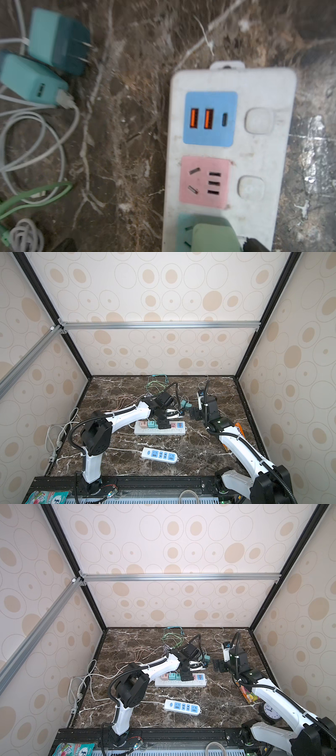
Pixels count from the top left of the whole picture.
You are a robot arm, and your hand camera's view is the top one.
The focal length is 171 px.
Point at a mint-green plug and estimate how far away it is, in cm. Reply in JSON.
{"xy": [217, 251], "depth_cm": 8.6}
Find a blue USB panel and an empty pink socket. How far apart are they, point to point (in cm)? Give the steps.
Blue USB panel: pixel (209, 118), depth ≈ 11.7 cm
Empty pink socket: pixel (204, 182), depth ≈ 12.3 cm
Gap in the image plane ≈ 4.3 cm
Depth gap = 12.3 - 11.7 = 0.6 cm
Total distance = √(gap in the image plane² + depth gap²) = √(4.3² + 0.6²) = 4.3 cm
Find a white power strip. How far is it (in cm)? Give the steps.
Pixel: (262, 156)
Edges: (165, 180), (281, 186)
Span in the image = √((281 - 165)² + (186 - 180)²) = 116 px
Physical span ≈ 7.7 cm
Depth = focal length × physical span / span in the image = 171 × 7.7 / 116 = 11.4 cm
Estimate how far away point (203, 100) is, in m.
0.12
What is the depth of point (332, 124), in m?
0.12
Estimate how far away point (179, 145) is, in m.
0.12
